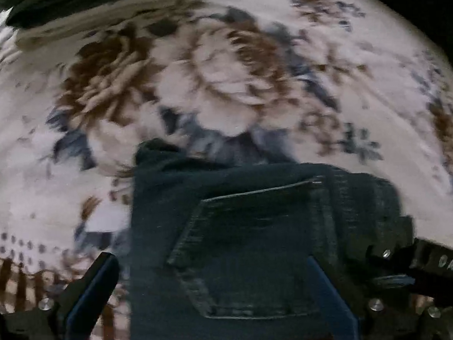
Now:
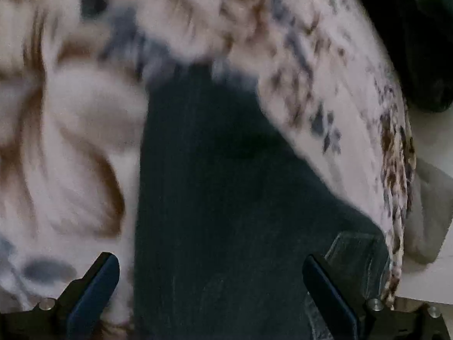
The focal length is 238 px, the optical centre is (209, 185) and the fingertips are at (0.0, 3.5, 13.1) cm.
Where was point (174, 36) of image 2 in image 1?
[223, 122]
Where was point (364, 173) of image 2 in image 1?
[417, 167]
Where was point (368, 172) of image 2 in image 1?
[423, 165]
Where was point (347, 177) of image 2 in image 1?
[396, 177]
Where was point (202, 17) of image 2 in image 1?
[237, 101]
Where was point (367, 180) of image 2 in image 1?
[423, 172]
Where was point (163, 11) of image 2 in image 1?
[211, 109]
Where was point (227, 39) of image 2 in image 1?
[259, 108]
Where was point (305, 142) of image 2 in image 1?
[340, 161]
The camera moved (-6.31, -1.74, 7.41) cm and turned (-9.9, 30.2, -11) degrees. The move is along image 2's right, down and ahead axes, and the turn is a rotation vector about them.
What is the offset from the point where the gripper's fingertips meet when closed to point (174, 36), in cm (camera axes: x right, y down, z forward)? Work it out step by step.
Match in image 1: (223, 122)
Lens distortion: too large to triangulate
Estimated depth ≈ 11.8 cm
Right of the camera ≈ -2.1 cm
Down from the camera ≈ -8.8 cm
From the fingertips = (right, down, depth) − fingertips = (-2.1, -8.8, 11.8) − (0.0, 3.5, 13.1) = (-2.1, -12.3, -1.3) cm
Between the fingers? no
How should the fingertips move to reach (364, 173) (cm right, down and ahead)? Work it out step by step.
Match in image 1: (417, 167)
Lens distortion: too large to triangulate
Estimated depth ≈ 24.8 cm
Right of the camera ≈ 19.0 cm
Down from the camera ≈ -1.5 cm
From the fingertips = (right, down, depth) − fingertips = (19.0, -1.5, 24.8) − (0.0, 3.5, 13.1) = (19.0, -5.0, 11.7) cm
Between the fingers? no
